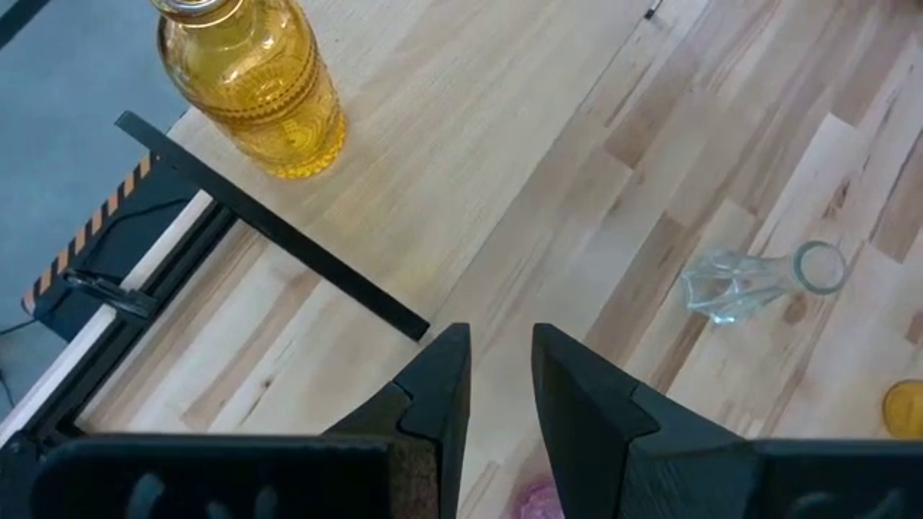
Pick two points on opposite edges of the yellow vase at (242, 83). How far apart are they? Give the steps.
True span ≈ 5.9 cm
Edge pixels: (192, 103), (318, 54)
Apparent span = sqrt((318 - 192)^2 + (103 - 54)^2) = 135 px
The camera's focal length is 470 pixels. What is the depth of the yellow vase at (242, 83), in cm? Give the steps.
Depth = focal length * true span / apparent span = 470 * 5.9 / 135 = 20.5 cm
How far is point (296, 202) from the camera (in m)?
0.279
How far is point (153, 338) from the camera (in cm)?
40.1
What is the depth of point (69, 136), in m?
1.292
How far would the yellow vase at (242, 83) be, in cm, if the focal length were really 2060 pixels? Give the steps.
Depth = focal length * true span / apparent span = 2060 * 5.9 / 135 = 90.0 cm
